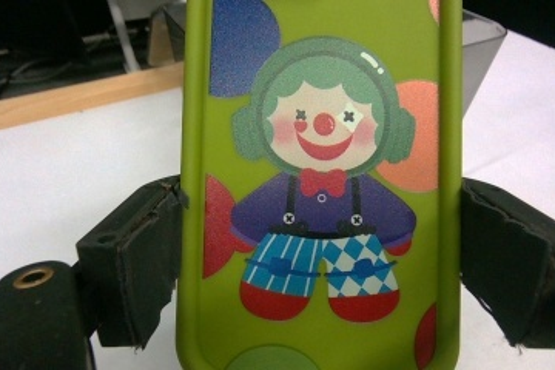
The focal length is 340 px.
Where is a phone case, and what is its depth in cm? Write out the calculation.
Pixel: (319, 281)
Endpoints: (182, 185), (458, 185)
Size in the image = 458 - 182 = 276 px
Real size ≈ 6.8 cm
Depth = focal length * real size / size in the image = 340 * 6.8 / 276 = 8.4 cm
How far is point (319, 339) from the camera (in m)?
0.085
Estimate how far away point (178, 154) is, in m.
0.289
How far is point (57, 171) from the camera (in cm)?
27.0
